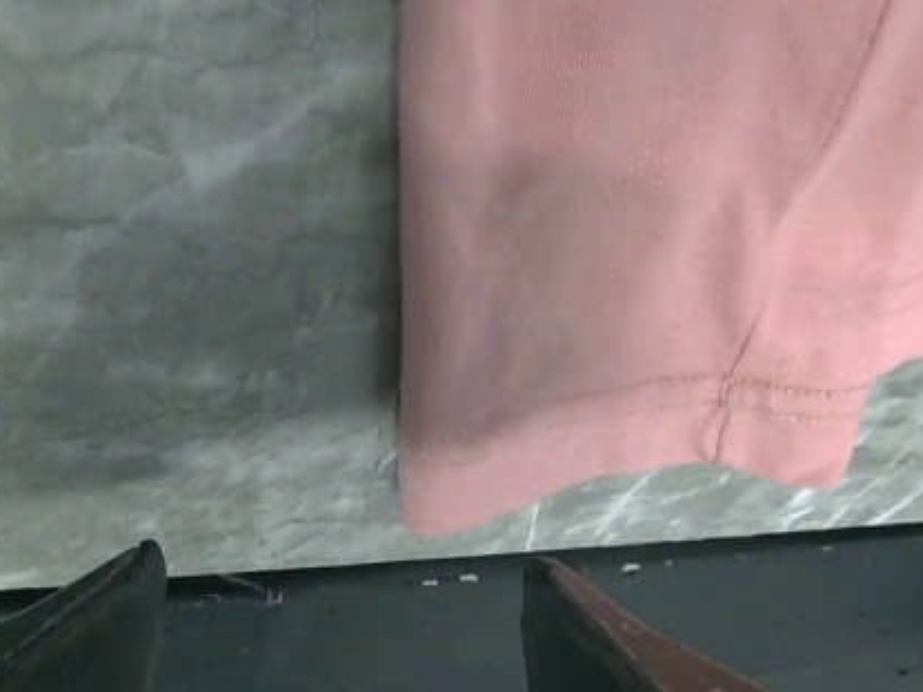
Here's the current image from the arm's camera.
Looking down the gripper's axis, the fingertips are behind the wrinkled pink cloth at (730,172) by 0.067 meters.
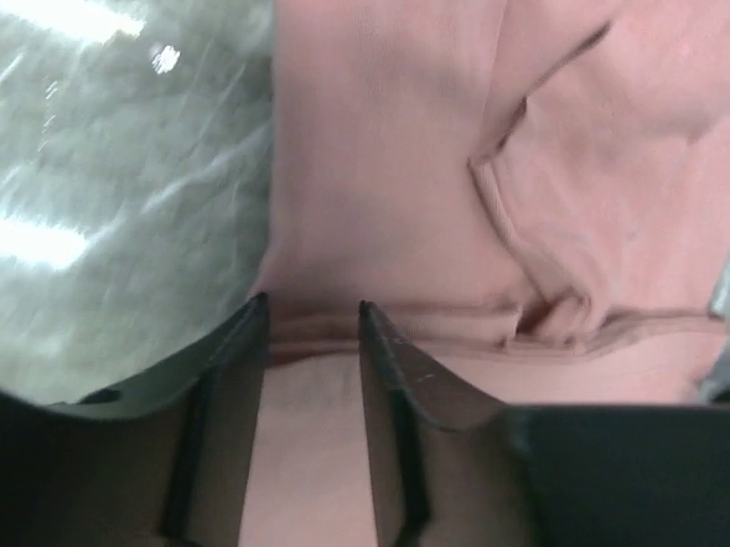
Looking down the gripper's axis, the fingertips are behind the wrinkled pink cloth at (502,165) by 0.039 meters.
